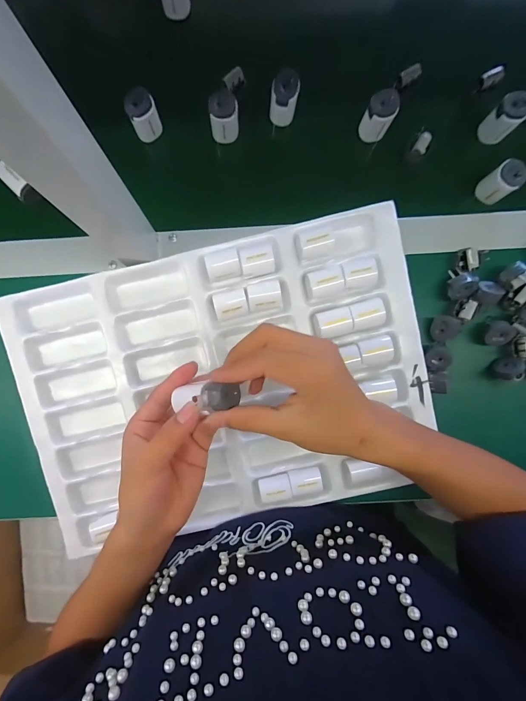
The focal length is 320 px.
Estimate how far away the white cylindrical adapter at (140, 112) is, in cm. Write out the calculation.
Edge pixels: (131, 89), (156, 140)
Actual span ≈ 6.2 cm
Apparent span = √((156 − 131)² + (140 − 89)²) = 57 px
Distance from the camera = focal length × actual span ÷ apparent span = 320 × 6.2 ÷ 57 = 34.8 cm
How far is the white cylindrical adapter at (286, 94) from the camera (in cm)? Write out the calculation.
Edge pixels: (290, 68), (276, 126)
Actual span ≈ 6.6 cm
Apparent span = √((290 − 276)² + (126 − 68)²) = 60 px
Distance from the camera = focal length × actual span ÷ apparent span = 320 × 6.6 ÷ 60 = 35.2 cm
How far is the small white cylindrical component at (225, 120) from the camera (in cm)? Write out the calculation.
Edge pixels: (221, 88), (228, 144)
Actual span ≈ 6.2 cm
Apparent span = √((228 − 221)² + (144 − 88)²) = 56 px
Distance from the camera = focal length × actual span ÷ apparent span = 320 × 6.2 ÷ 56 = 35.4 cm
